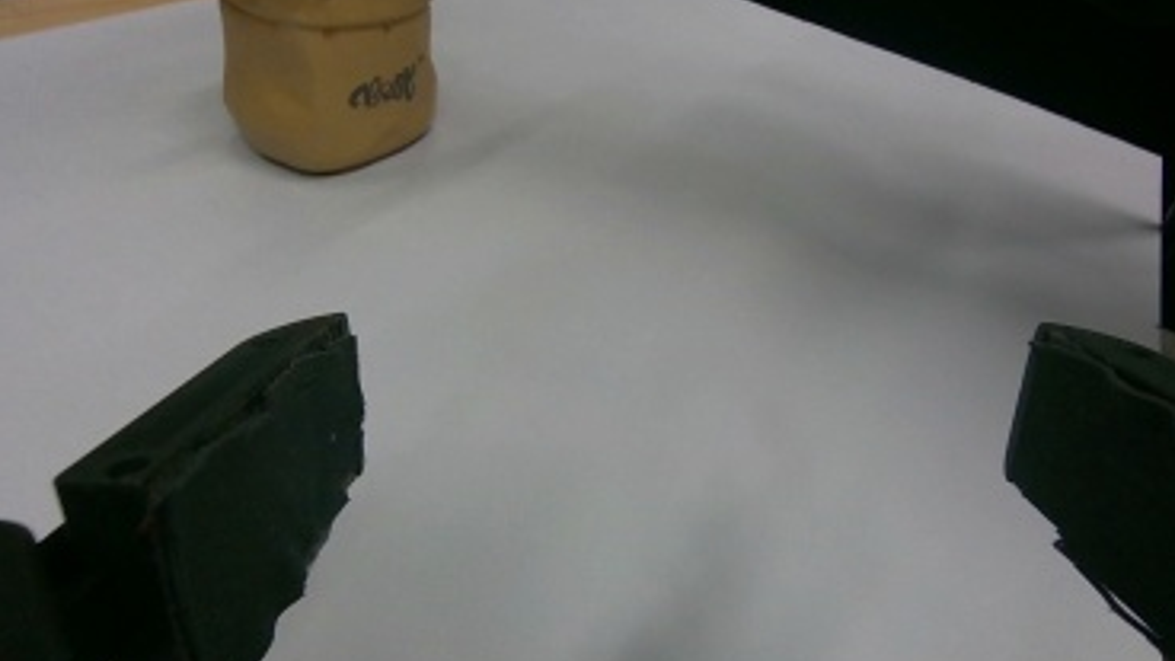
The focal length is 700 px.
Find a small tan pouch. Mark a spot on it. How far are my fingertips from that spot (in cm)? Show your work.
Where the fingertips would meet: at (678, 369), depth ≈ 11.4 cm
Small tan pouch: at (327, 62), depth ≈ 25.2 cm
Forward = object depth - fingertip depth = 25.2 - 11.4 = 13.8 cm
Right of the fingertips ≈ -11.6 cm
Down from the fingertips ≈ -10.3 cm
Distance = √(forward² + right² + down²) = √(13.8² + (-11.6)² + (-10.3)²) = 20.8 cm
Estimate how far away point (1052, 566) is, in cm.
20.3
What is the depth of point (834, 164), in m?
0.360
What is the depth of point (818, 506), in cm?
20.5
